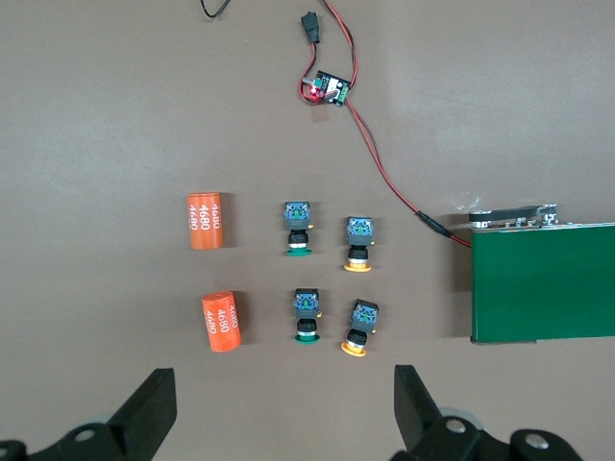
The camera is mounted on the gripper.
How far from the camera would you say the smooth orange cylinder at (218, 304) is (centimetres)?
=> 54.0 cm.
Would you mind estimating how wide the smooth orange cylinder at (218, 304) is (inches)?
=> 1.7 in.
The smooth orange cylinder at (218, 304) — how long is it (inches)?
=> 3.4 in.
